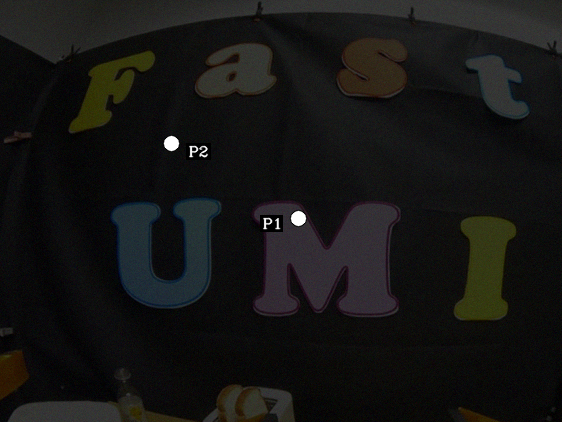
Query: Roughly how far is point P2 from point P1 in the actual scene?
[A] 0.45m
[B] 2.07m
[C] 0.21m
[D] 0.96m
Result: [A]
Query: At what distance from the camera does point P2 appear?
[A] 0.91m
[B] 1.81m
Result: [A]
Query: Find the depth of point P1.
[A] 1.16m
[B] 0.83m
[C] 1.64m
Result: [B]
